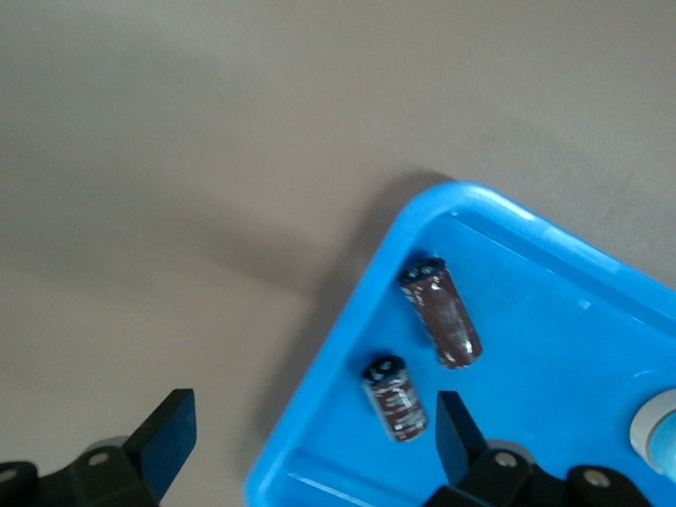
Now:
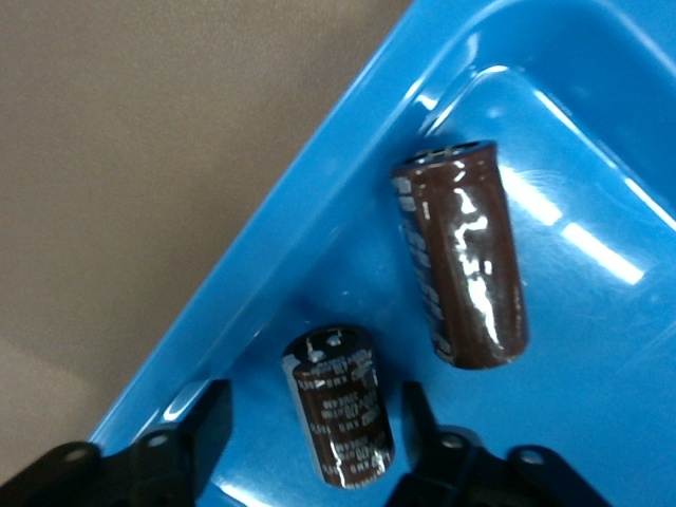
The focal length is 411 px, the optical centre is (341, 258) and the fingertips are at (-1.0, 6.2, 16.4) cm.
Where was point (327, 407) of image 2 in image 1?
[388, 401]
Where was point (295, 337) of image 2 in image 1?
[362, 368]
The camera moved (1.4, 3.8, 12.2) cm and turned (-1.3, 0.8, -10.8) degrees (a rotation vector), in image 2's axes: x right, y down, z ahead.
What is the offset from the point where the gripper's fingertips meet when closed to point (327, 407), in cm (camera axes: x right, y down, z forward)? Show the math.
Same point in image 1: (388, 401)
Lens distortion: small, but the point shifts too little to triangulate reliably
Estimated depth ≈ 12.3 cm
Right of the camera = (x - centre x) · depth / focal length = (327 - 341) · 12.3 / 411 = -0.4 cm
Down from the camera = (y - centre y) · depth / focal length = (407 - 258) · 12.3 / 411 = 4.5 cm
Offset = (right, down, depth) - fingertips = (-0.4, 4.5, 12.3) - (-1.0, 6.2, 16.4) = (0.6, -1.7, -4.1) cm
Between the fingers? no
